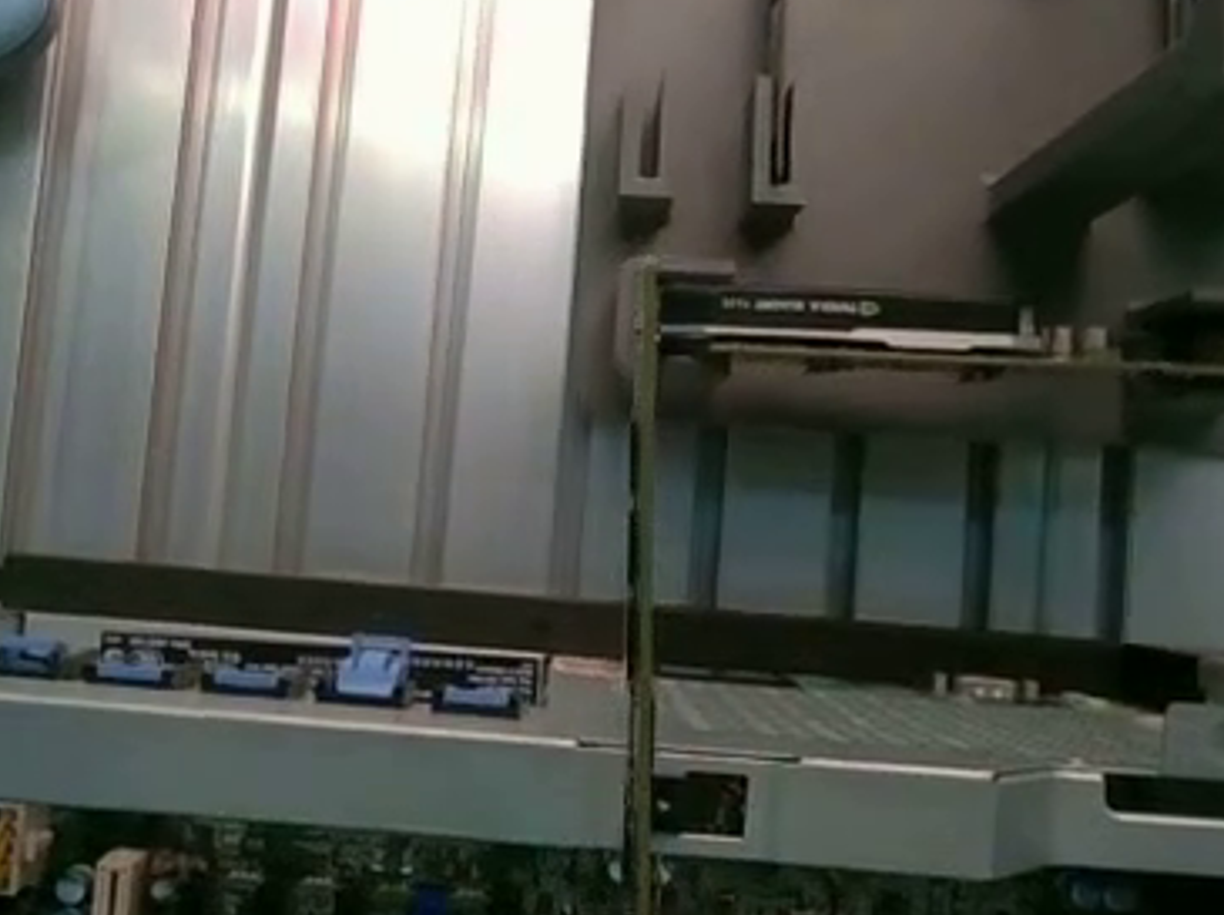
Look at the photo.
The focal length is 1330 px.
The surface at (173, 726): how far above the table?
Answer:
166 mm
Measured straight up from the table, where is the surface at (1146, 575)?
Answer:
0 mm
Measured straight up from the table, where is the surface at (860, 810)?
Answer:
167 mm
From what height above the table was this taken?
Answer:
380 mm
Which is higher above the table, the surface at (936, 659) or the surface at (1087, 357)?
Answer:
the surface at (1087, 357)
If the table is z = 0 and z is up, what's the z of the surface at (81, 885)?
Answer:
22 mm
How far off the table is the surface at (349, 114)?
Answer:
0 mm
